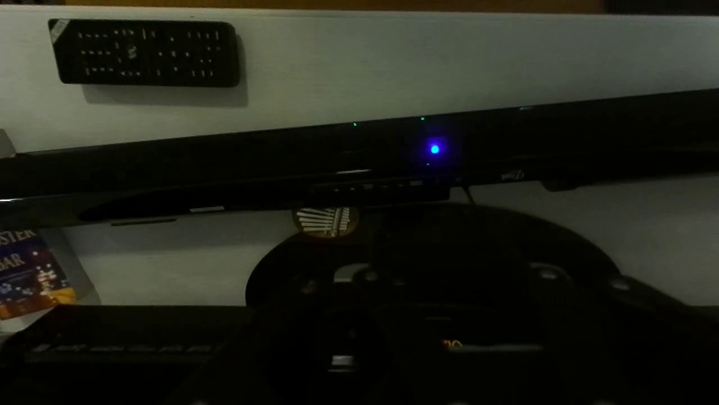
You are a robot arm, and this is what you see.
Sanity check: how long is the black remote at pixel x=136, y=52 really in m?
0.161 m
